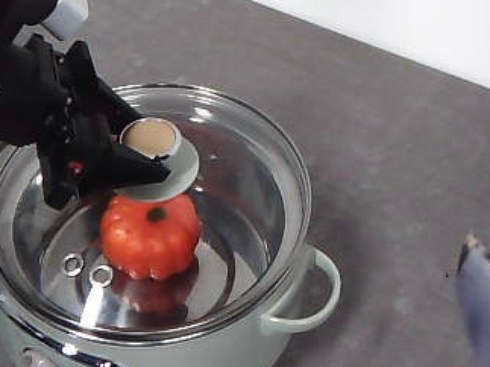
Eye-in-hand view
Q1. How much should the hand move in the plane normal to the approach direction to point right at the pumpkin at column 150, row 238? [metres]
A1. Left by 0.055m, down by 0.203m.

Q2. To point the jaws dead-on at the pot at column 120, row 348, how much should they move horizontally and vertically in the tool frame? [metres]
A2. Left by 0.064m, down by 0.215m.

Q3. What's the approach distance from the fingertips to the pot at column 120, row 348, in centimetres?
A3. About 24.1cm.

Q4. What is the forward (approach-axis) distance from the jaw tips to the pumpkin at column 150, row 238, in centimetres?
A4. About 35.5cm.

